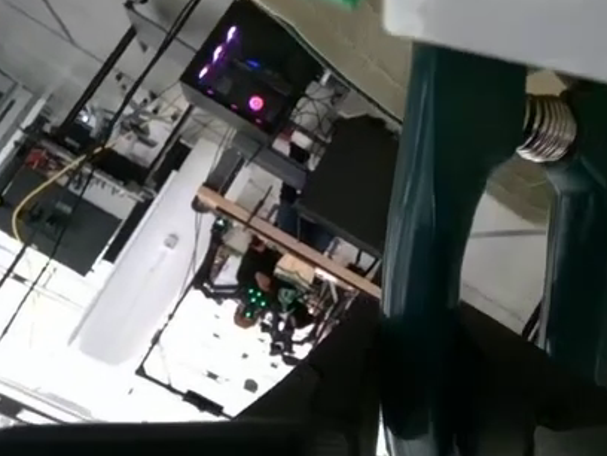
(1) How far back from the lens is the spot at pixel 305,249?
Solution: 2.42 m
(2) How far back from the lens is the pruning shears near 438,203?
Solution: 0.08 m
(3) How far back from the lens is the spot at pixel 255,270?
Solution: 2.95 m
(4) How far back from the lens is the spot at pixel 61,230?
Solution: 2.67 m
